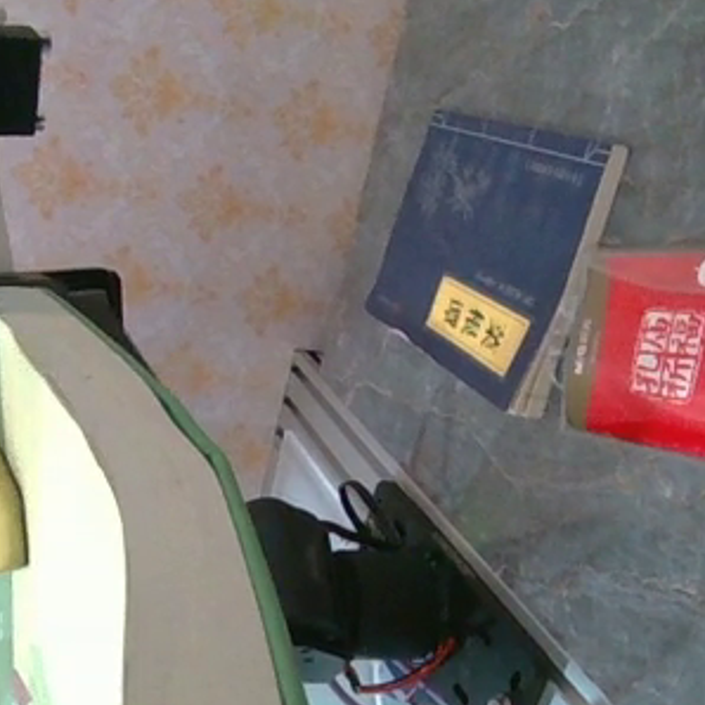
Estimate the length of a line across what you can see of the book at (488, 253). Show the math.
True size ≈ 12.9 cm
Endpoints: (451, 370), (529, 129)
Size in the image = √((529 − 451)² + (370 − 129)²) = 253 px
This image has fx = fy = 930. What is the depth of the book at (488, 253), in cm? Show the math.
Depth = focal length × true size ÷ size in the image = 930 × 12.9 ÷ 253 = 47.4 cm
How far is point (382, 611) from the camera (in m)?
0.501
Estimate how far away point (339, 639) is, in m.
0.485
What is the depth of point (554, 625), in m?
0.443
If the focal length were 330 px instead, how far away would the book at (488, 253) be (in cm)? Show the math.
Depth = focal length × true size ÷ size in the image = 330 × 12.9 ÷ 253 = 16.8 cm
